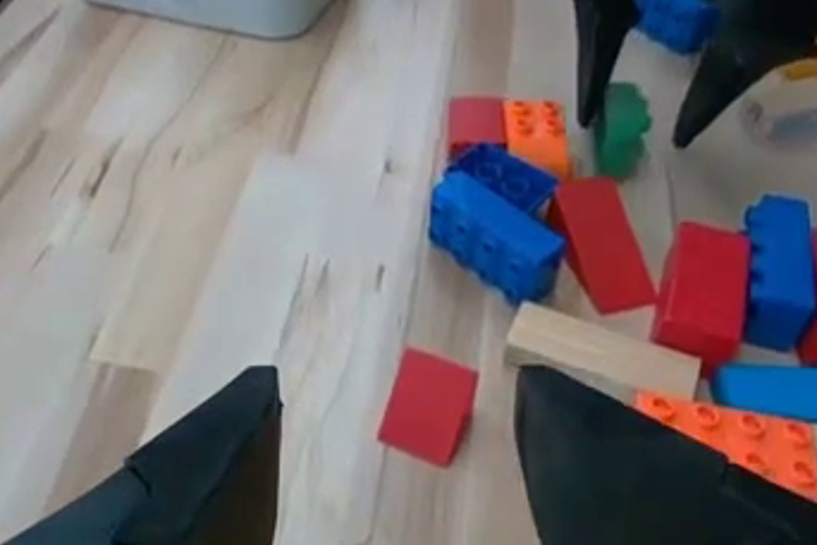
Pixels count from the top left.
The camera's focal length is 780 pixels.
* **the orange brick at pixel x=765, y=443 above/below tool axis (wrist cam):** Down by 10.1 cm.
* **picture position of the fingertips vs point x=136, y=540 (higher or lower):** Higher.
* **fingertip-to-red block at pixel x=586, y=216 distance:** 28.2 cm.
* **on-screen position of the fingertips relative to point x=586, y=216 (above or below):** Below.
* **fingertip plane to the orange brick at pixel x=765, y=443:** 14.8 cm.
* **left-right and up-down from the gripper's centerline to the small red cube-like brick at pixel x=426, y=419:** Right by 2.9 cm; down by 10.5 cm.
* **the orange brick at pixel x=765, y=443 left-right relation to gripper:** Right.
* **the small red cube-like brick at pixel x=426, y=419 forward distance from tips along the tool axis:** 17.1 cm.
